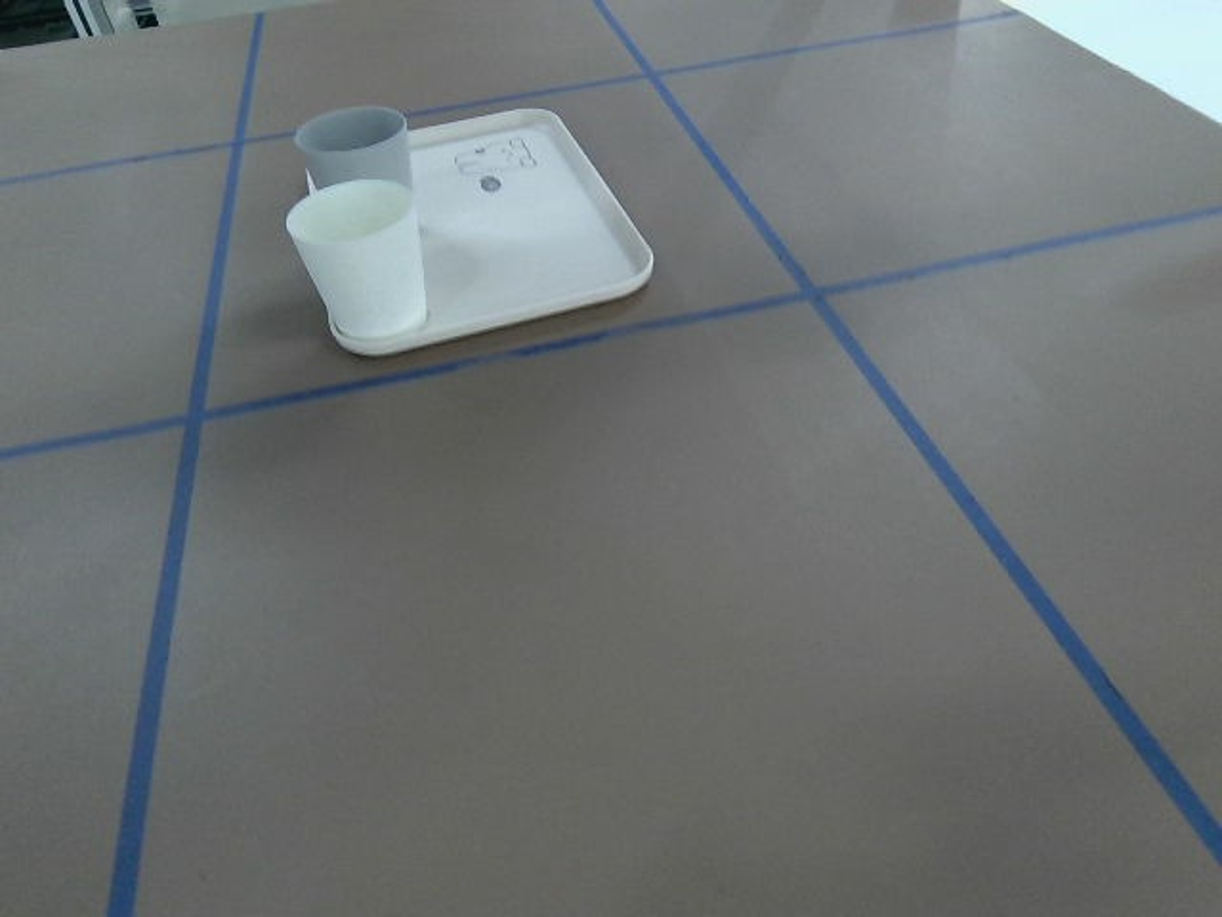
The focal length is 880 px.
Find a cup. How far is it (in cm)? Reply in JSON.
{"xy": [354, 230], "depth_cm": 56.0}
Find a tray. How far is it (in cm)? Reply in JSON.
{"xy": [527, 237], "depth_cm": 66.0}
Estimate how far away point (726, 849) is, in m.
0.33
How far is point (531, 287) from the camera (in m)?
0.61
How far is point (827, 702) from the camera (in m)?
0.37
